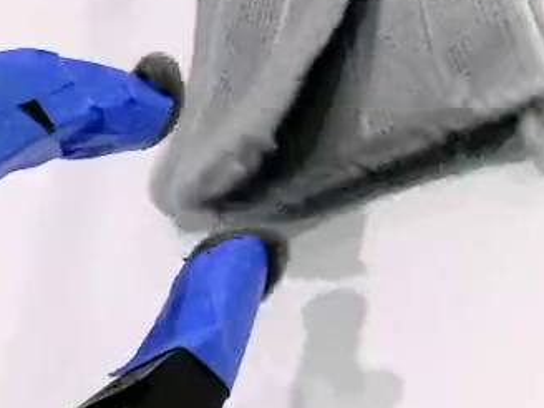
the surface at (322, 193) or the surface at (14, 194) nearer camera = the surface at (322, 193)
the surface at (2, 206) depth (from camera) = 26.4 cm
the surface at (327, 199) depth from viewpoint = 18.7 cm
